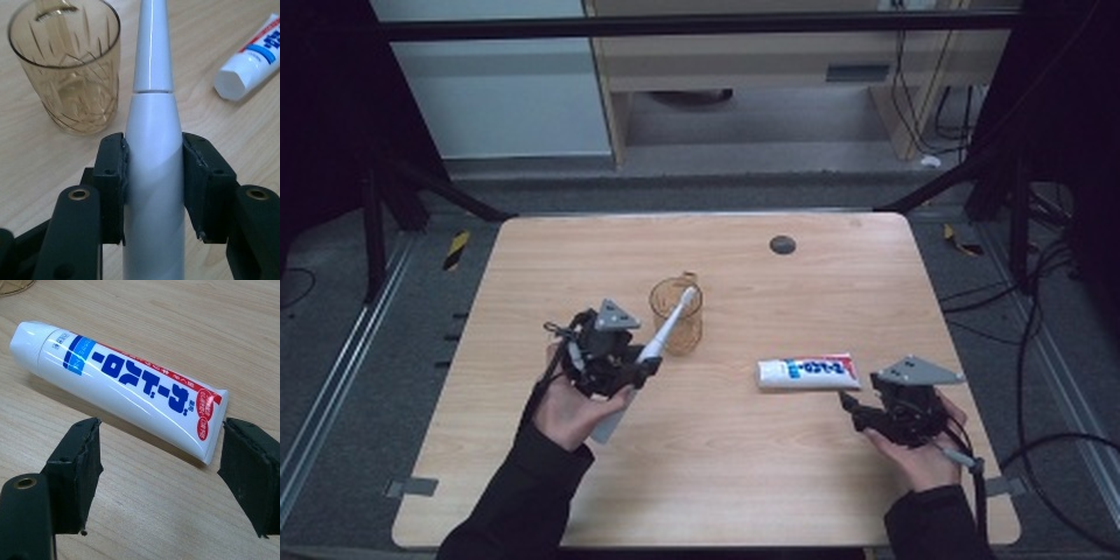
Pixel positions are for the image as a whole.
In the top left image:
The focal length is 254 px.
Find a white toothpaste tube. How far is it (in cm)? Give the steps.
Location: (260, 55)
Opposite edges: (245, 45), (273, 73)
Size in pixels = sqrt((273 - 245)^2 + (73 - 45)^2) = 40 px
Real size: about 4.2 cm
Distance = focal length * real size / size in pixels = 254 * 4.2 / 40 = 26.7 cm
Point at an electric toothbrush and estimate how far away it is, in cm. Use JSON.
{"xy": [153, 134], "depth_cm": 8.5}
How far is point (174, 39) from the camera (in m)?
0.306
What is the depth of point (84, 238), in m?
0.053
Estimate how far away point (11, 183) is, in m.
0.225
